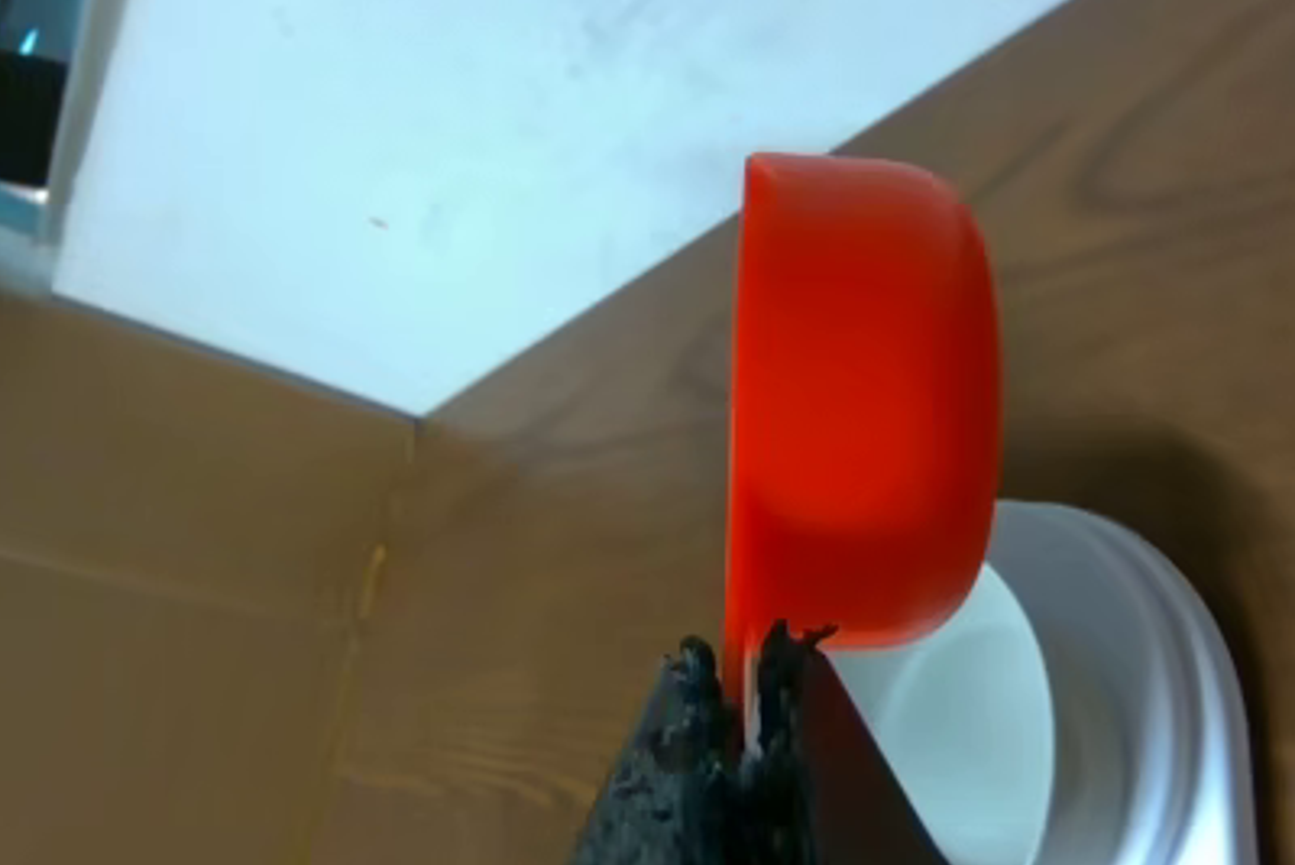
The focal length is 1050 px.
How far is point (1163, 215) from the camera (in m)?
0.380
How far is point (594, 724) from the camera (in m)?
0.583
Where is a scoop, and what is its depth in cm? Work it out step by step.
Location: (866, 328)
Edge pixels: (857, 644), (875, 162)
Size in the image = sqrt((875 - 857)^2 + (644 - 162)^2) = 482 px
Physical size ≈ 5.1 cm
Distance from the camera = focal length * physical size / size in the image = 1050 * 5.1 / 482 = 11.1 cm
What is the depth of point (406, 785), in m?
0.772
